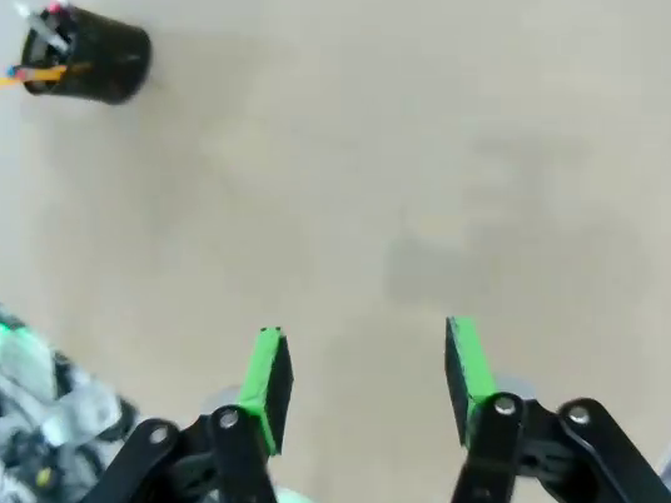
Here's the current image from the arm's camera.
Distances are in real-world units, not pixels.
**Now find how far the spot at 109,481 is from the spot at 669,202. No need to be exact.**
36 centimeters

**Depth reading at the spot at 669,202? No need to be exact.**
27 centimeters

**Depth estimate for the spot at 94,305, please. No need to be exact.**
44 centimeters

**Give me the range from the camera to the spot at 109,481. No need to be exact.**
8 centimeters

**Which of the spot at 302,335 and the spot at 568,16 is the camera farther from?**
the spot at 302,335

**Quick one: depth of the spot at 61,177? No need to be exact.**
43 centimeters

